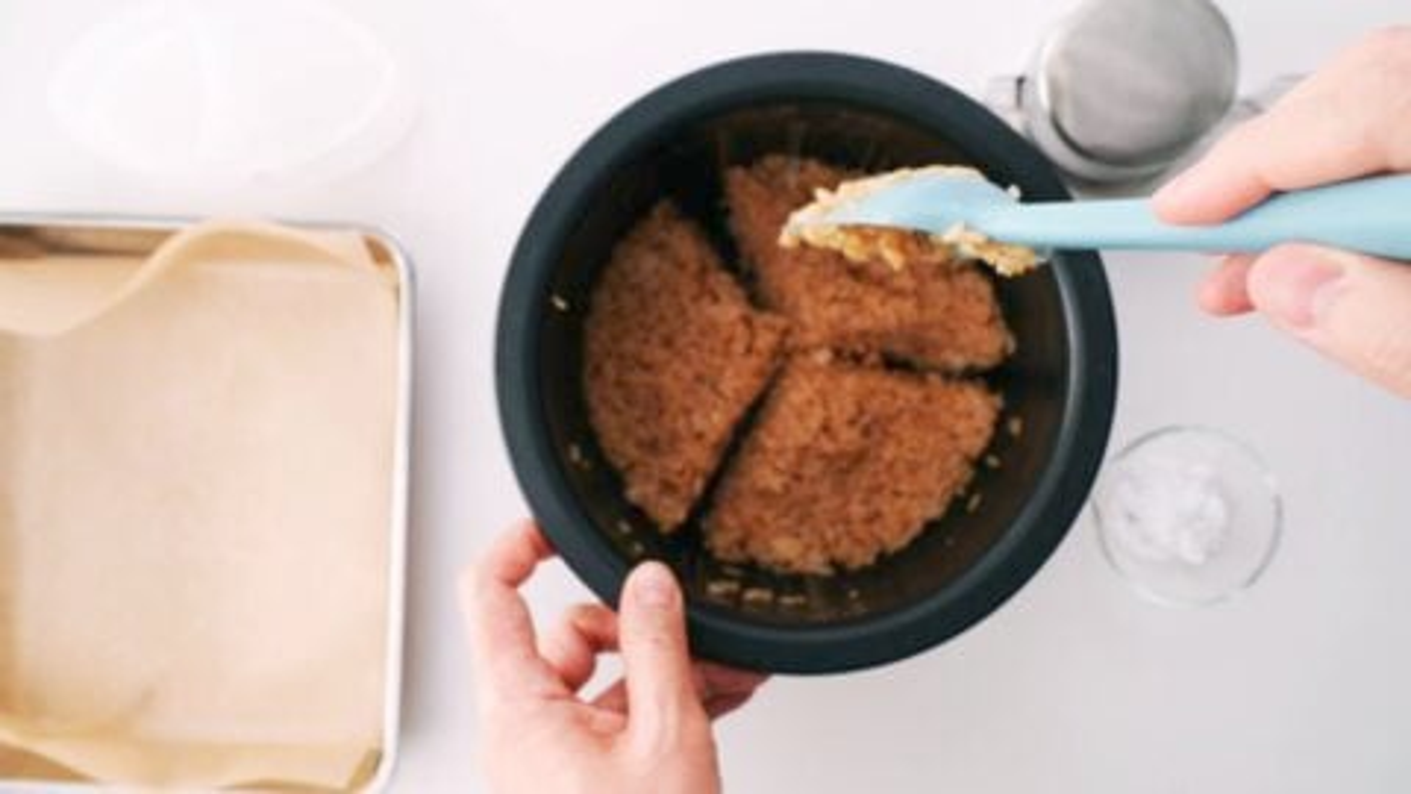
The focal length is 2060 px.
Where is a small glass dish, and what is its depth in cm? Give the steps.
Position in the image: (1189, 516)
Edge pixels: (1097, 483), (1277, 545)
Size in pixels = sqrt((1277 - 1097)^2 + (545 - 483)^2) = 190 px
Real size ≈ 8.2 cm
Depth = focal length * real size / size in pixels = 2060 * 8.2 / 190 = 88.9 cm
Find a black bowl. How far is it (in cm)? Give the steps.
Position in the image: (692, 177)
Edge pixels: (604, 130), (1003, 595)
Size in pixels = sqrt((1003 - 604)^2 + (595 - 130)^2) = 613 px
Real size ≈ 22.9 cm
Depth = focal length * real size / size in pixels = 2060 * 22.9 / 613 = 77.0 cm
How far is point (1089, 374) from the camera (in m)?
0.764
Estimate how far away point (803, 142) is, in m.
0.821
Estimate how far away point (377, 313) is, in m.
0.878
